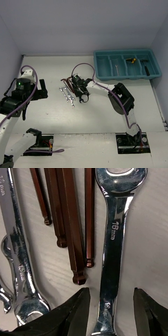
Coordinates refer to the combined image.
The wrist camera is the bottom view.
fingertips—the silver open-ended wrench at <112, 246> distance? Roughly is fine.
4cm.

